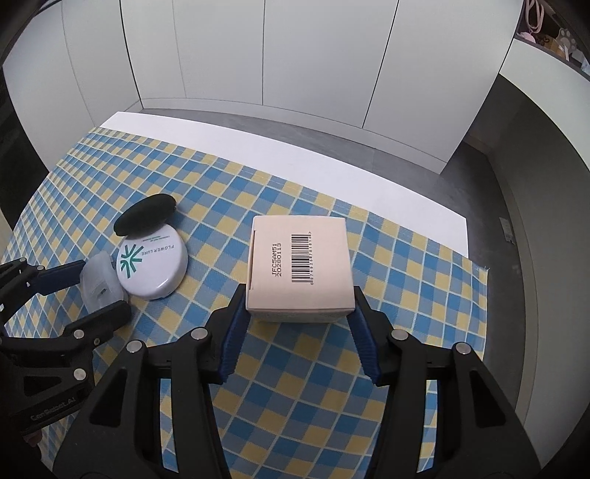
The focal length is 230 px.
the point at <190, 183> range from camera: 18.3 cm
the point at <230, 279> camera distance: 14.4 cm
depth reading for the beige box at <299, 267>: 10.5 cm
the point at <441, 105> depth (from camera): 65.0 cm
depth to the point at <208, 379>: 6.2 cm
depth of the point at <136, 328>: 11.7 cm
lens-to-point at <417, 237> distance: 17.2 cm
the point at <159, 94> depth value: 97.6 cm
